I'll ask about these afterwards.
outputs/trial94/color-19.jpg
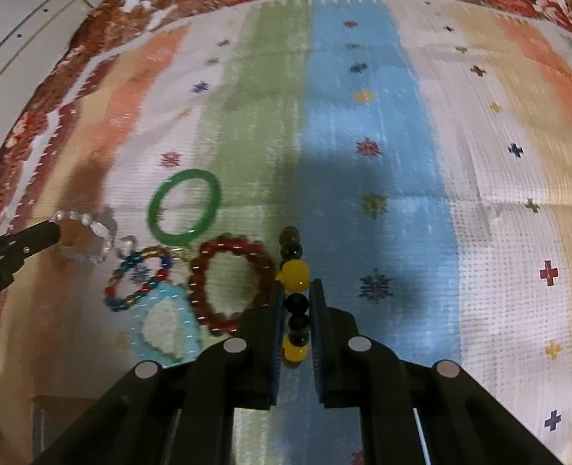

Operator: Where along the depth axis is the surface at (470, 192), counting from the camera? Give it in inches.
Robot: Maybe 7.5 inches.
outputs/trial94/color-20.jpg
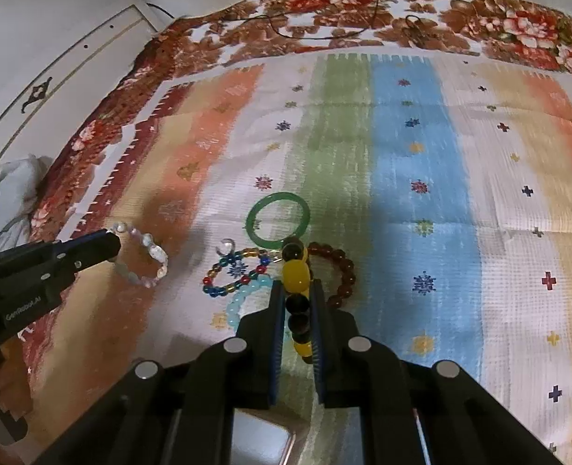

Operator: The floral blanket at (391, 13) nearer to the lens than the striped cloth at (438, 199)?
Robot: no
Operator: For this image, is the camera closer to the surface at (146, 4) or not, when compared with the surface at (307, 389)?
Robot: no
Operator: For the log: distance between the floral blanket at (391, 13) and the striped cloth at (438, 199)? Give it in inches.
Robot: Roughly 24.6 inches in a straight line.
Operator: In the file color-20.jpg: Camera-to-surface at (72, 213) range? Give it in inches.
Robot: It's roughly 17.7 inches from the lens.
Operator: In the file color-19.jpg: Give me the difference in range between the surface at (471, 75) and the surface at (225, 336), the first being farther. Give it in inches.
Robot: Depth difference is 2.0 inches.
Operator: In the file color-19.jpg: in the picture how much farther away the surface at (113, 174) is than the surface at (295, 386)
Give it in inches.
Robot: That's about 4.6 inches.
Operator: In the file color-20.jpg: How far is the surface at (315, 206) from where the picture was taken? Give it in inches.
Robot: It's 12.7 inches away.
